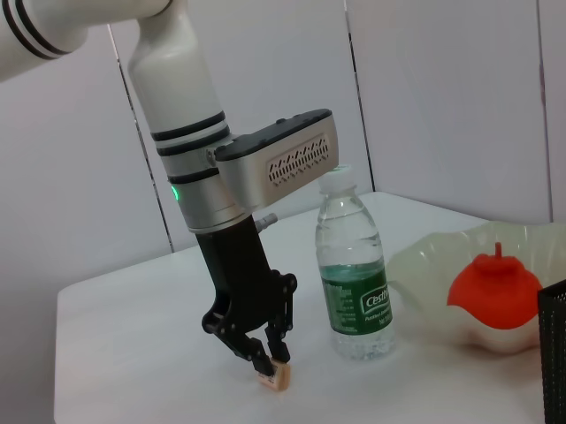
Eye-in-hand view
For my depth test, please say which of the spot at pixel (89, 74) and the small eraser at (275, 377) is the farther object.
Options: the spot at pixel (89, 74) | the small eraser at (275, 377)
the spot at pixel (89, 74)

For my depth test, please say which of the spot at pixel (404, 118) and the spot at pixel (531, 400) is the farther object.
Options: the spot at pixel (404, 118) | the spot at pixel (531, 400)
the spot at pixel (404, 118)

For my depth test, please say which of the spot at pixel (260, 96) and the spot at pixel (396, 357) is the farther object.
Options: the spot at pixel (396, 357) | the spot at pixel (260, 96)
the spot at pixel (260, 96)

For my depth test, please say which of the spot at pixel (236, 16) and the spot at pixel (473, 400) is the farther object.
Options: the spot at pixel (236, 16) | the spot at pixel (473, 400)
the spot at pixel (236, 16)

